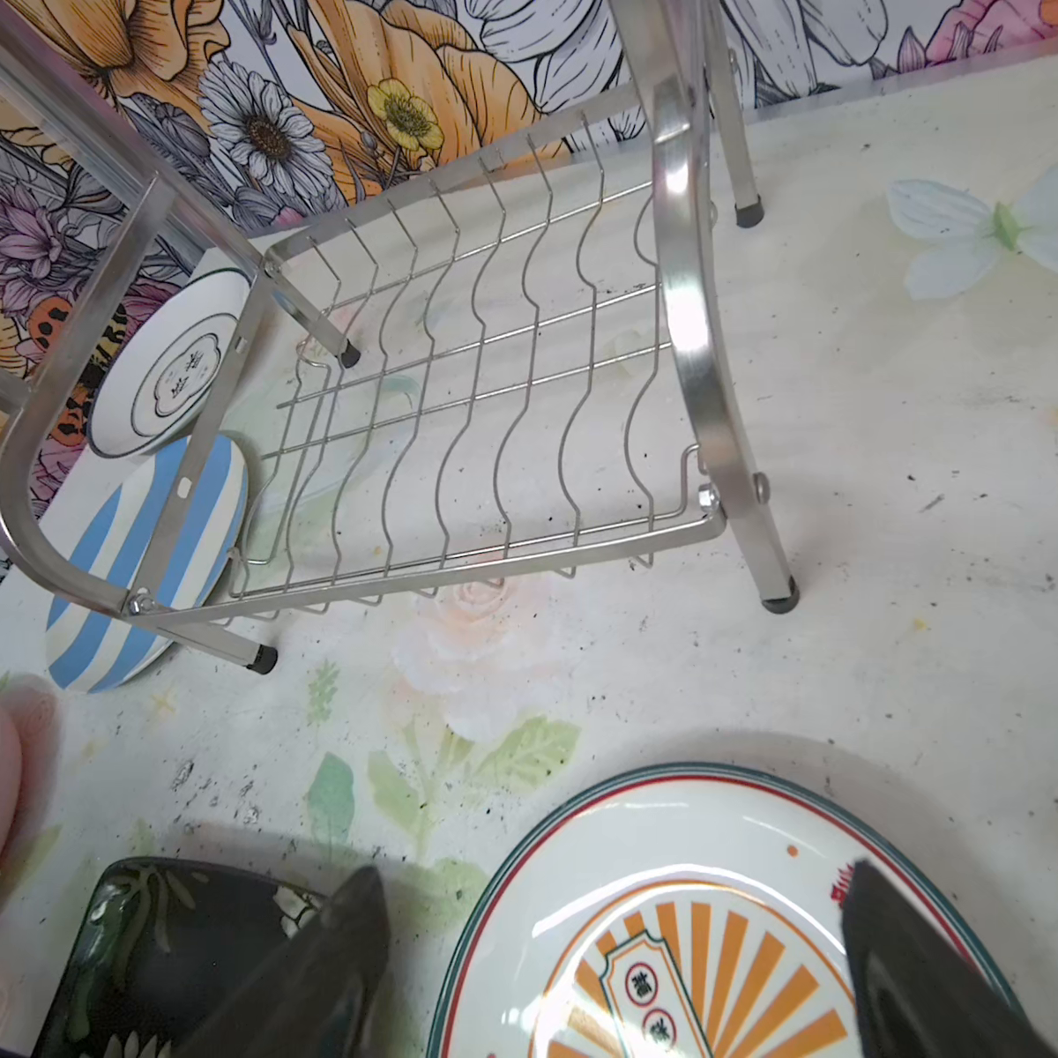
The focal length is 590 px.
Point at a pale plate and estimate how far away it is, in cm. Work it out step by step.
Position in the image: (162, 372)
Edge pixels: (117, 457), (215, 272)
Apparent size = √((215 − 117)² + (457 − 272)²) = 209 px
Physical size ≈ 18.6 cm
Distance from the camera = focal length × physical size / apparent size = 590 × 18.6 / 209 = 52.5 cm
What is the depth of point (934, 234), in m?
0.30
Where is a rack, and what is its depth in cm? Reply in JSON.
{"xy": [497, 424], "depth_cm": 36.8}
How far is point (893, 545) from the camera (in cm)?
24.8
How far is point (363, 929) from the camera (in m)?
0.09
